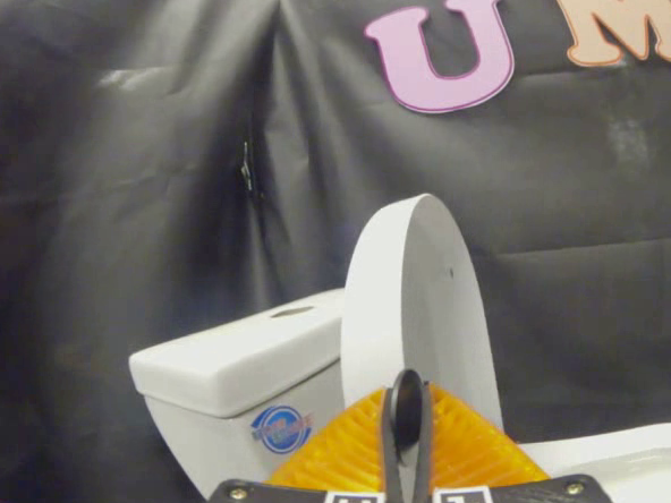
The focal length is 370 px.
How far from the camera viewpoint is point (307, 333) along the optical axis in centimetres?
25.8

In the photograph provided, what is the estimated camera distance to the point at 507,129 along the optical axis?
607 millimetres

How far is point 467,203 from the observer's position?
66.2cm

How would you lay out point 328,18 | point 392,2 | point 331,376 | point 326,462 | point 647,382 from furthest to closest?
point 328,18 > point 392,2 > point 647,382 > point 331,376 > point 326,462

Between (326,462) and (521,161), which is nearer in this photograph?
(326,462)

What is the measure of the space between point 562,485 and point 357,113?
32.12 inches

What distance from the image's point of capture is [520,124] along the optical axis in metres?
0.592

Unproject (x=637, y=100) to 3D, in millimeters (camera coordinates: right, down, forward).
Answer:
(537, -331, 459)

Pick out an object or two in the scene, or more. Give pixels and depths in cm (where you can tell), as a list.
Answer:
- toilet bowl [670, 480]: 21.6 cm
- toilet lid [412, 303]
- tank [235, 367]: 20.5 cm

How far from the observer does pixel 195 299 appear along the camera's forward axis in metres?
0.596

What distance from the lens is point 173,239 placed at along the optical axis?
0.572 m

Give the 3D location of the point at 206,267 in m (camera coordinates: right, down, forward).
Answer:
(-0.226, 0.032, 0.621)

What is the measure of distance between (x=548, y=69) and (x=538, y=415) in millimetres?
808

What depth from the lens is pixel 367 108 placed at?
2.468 feet

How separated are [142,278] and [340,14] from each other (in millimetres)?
809

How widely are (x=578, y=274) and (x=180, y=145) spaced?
0.750 metres

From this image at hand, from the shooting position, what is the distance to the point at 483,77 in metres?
0.615

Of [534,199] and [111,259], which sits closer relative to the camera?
[111,259]
